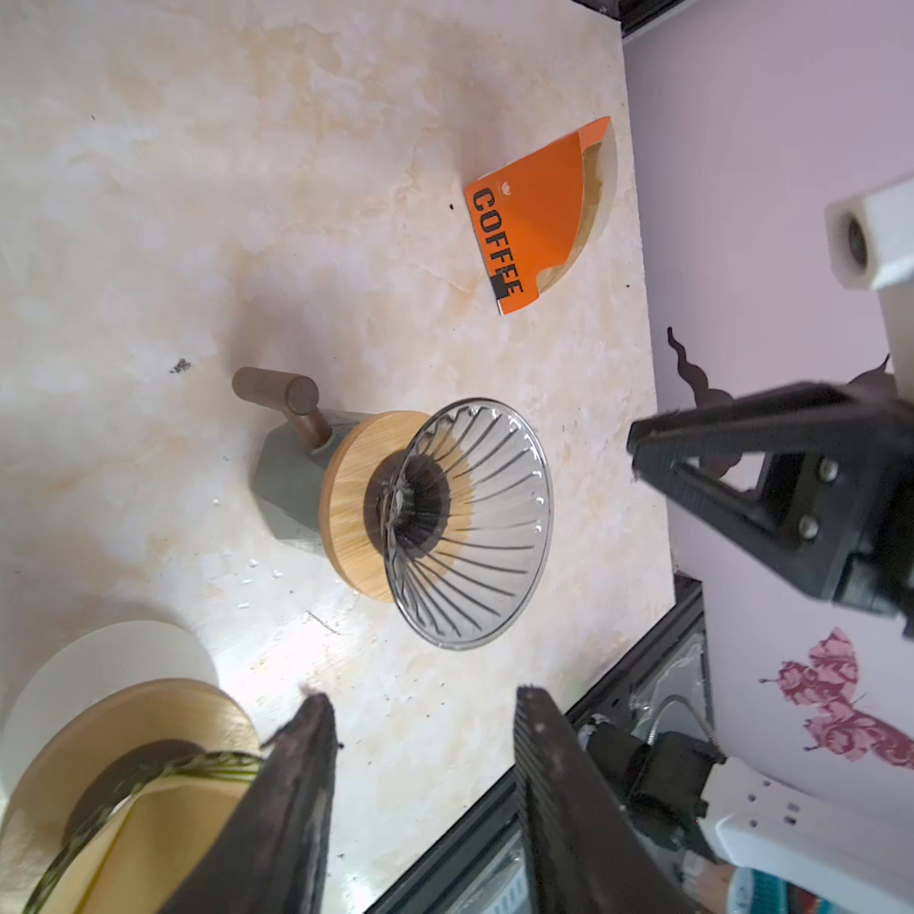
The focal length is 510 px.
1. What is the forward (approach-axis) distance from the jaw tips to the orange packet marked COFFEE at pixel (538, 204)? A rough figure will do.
0.38m
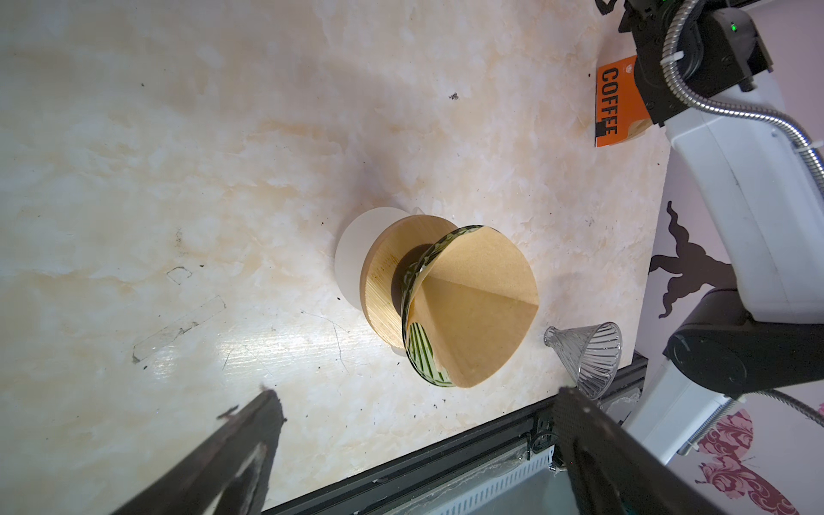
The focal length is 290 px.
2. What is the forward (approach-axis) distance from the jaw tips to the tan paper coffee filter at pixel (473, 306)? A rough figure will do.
0.11m
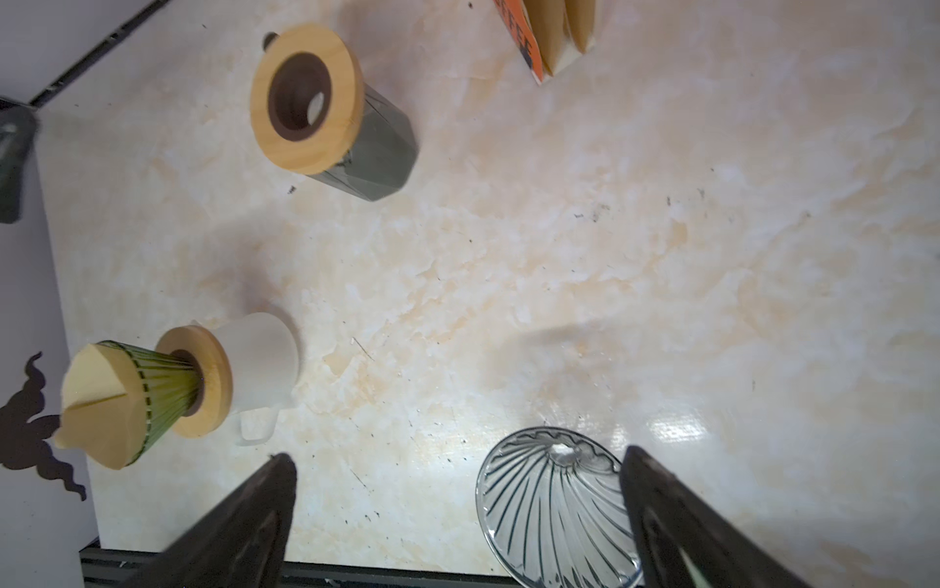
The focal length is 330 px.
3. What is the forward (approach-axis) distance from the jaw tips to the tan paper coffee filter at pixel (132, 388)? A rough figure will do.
0.13m
